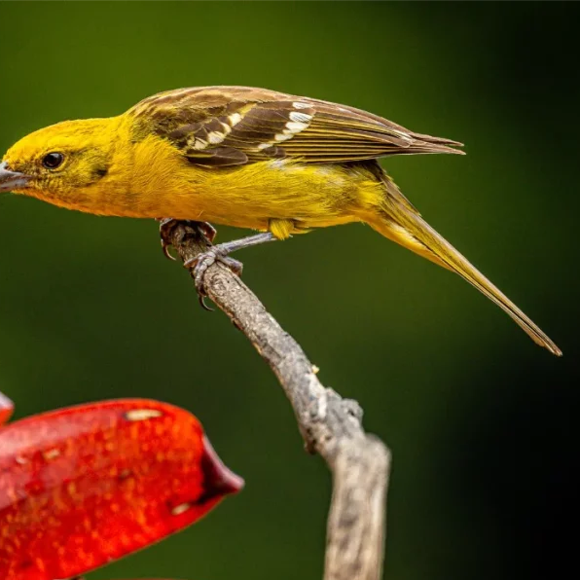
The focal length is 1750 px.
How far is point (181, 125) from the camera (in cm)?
49.8
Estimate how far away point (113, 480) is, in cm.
31.7
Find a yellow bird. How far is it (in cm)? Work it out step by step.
Position in the image: (239, 173)
Endpoints: (9, 150), (559, 348)
Size in the image = √((559 - 9)² + (348 - 150)²) = 585 px
Physical size ≈ 16.7 cm
Distance = focal length · physical size / size in the image = 1750 · 16.7 / 585 = 50.0 cm
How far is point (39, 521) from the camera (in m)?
0.32
